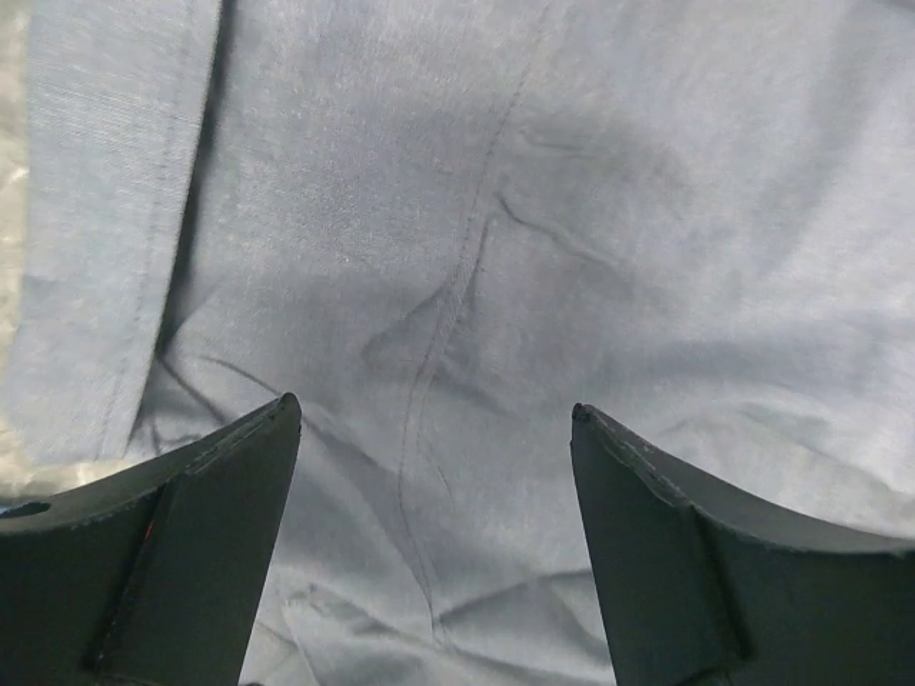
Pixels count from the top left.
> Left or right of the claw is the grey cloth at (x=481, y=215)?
For the grey cloth at (x=481, y=215), it's right.
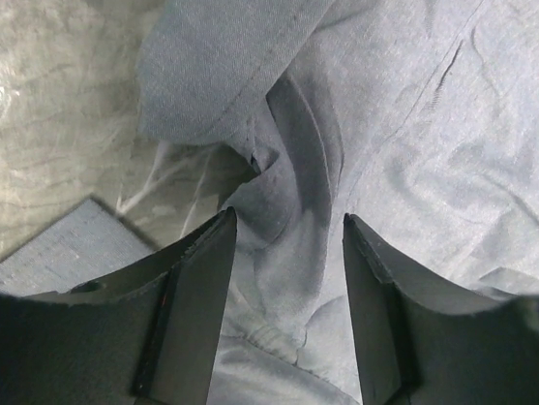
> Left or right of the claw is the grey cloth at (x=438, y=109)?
For the grey cloth at (x=438, y=109), it's right.
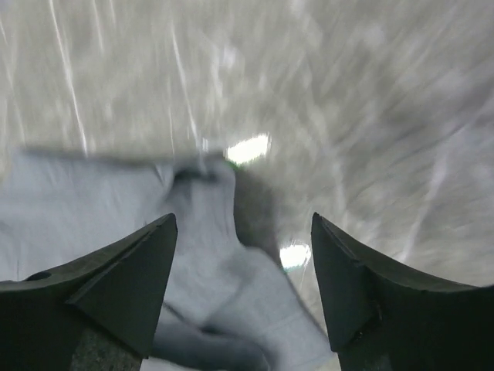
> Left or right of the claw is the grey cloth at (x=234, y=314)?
For the grey cloth at (x=234, y=314), it's left.
